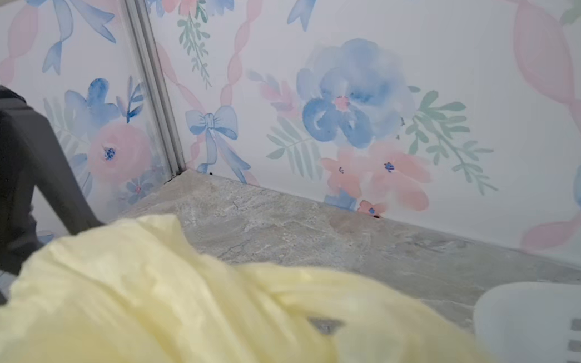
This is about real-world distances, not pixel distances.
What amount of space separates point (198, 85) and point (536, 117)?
1.565 ft

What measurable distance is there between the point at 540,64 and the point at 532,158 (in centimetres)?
8.8

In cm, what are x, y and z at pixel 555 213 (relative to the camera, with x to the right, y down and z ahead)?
(25.8, 3.2, 47.7)

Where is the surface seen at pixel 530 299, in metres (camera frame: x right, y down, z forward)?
(0.145, 0.071, 0.291)

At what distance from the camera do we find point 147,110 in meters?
0.736

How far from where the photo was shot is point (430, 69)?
18.94 inches

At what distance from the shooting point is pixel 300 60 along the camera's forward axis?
1.825 feet

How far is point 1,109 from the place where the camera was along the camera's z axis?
0.395 ft

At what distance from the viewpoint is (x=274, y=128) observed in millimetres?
630

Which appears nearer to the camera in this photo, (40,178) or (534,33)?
(40,178)

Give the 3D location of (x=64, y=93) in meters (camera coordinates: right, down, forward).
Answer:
(-0.398, -0.148, 0.585)

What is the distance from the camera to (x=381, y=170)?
56.1cm

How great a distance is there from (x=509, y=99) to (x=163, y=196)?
51.4 centimetres

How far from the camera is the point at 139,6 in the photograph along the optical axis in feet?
2.169

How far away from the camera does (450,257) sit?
0.487m

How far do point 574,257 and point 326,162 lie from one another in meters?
0.281

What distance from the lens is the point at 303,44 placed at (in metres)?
0.543

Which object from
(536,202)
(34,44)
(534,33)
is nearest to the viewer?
(534,33)

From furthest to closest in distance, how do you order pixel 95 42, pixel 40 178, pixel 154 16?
pixel 154 16
pixel 95 42
pixel 40 178

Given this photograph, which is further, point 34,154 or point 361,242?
point 361,242

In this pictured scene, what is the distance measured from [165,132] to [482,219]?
1.826 ft

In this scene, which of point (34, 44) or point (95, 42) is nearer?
point (34, 44)

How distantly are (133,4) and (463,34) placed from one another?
1.737ft
